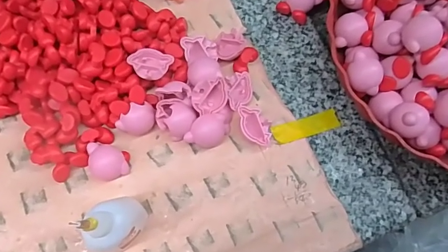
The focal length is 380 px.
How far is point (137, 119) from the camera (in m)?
0.31
